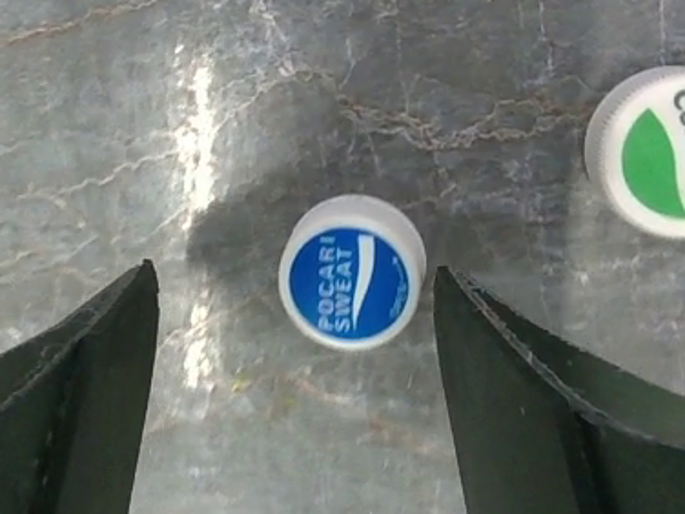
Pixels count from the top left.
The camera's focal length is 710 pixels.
(1) What's the straight distance from the surface at (454,203) over to the surface at (184,359) (meters)?
Solution: 0.074 m
(2) How far back from the lens is the surface at (642,108) (meters)?
Solution: 0.131 m
(3) From where this photo was taken, how far away is the surface at (112,507) (meters)?
Solution: 0.116 m
(4) Camera-wise, the surface at (184,359) or the surface at (452,93), which is closer?
Solution: The surface at (452,93)
(5) How far do you reckon the surface at (642,108) is from the surface at (463,39) (meters)?
Solution: 0.036 m
(6) Could you tell me how far apart the surface at (580,208) and the surface at (112,507) really are (meters)?
Solution: 0.105 m
(7) i need the depth for the surface at (454,203)
Measure in meters.
Solution: 0.153 m
